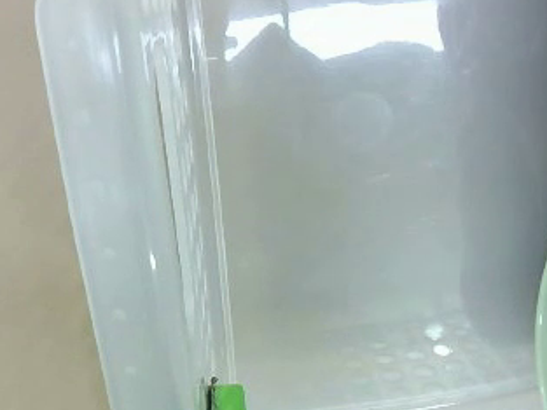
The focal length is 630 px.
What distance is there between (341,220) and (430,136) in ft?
0.128

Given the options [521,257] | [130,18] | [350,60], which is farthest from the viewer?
[521,257]

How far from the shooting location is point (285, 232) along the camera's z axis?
199 mm

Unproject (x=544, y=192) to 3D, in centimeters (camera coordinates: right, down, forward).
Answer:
(9.6, -0.5, 21.1)

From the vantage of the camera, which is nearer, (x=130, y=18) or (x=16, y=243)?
(x=130, y=18)

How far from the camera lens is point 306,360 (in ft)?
0.702

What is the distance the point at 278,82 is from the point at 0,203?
0.092m

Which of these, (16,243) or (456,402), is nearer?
(16,243)

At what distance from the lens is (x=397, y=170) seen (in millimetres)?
198

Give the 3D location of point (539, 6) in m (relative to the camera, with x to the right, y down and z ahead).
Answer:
(0.089, -0.065, 0.190)

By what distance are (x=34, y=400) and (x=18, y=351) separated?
21mm

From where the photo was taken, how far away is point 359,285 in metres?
0.208

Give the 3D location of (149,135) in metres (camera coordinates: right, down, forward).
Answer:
(-0.018, -0.010, 0.089)

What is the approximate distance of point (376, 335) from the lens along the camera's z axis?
21.4 centimetres

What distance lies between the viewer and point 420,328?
0.216 metres

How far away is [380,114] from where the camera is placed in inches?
7.54

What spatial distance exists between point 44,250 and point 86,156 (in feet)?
0.393

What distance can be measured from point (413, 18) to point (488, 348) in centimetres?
12.0

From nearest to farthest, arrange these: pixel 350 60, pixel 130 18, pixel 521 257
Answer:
pixel 130 18, pixel 350 60, pixel 521 257

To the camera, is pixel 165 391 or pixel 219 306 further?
pixel 219 306

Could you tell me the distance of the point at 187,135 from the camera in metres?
0.178

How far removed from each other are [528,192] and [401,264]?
5.3cm

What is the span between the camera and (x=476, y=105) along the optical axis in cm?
19.7
